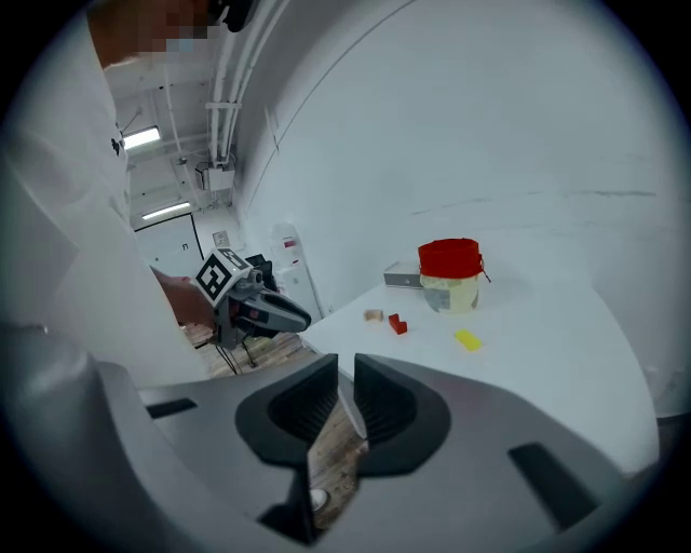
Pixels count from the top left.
estimated depth of point (401,277): 26.7 inches
point (208,279) depth (from camera): 7.8 inches
point (263,204) distance from lens: 81.5 inches
point (392,202)/point (266,184) closer to camera: point (392,202)
point (379,273) distance from viewpoint: 37.7 inches
lens-to-point (230,164) distance: 90.5 inches
